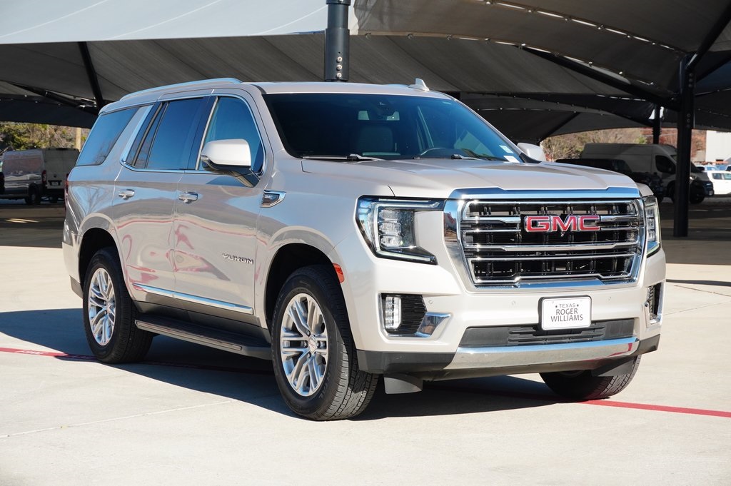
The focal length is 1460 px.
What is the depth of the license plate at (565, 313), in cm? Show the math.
Opposite edges: (540, 314), (591, 312)
Actual size ≈ 26.0 cm
Apparent size = √((591 - 540)² + (314 - 312)²) = 51 px
Depth = focal length × actual size / apparent size = 1460 × 26.0 / 51 = 744.3 cm
